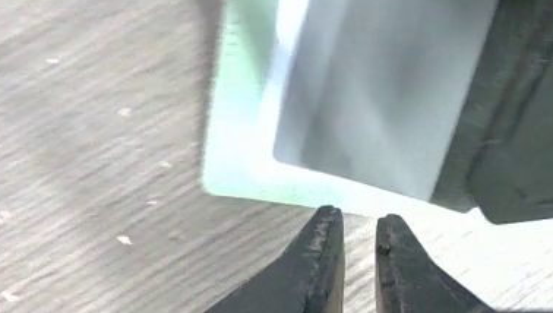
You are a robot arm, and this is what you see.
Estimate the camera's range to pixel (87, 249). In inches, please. 7.4 inches
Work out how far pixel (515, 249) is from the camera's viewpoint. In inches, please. 7.7 inches
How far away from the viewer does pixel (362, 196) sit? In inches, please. 7.4 inches
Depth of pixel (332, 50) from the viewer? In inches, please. 7.0 inches
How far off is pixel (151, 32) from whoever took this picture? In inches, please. 7.3 inches
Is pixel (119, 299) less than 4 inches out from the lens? No
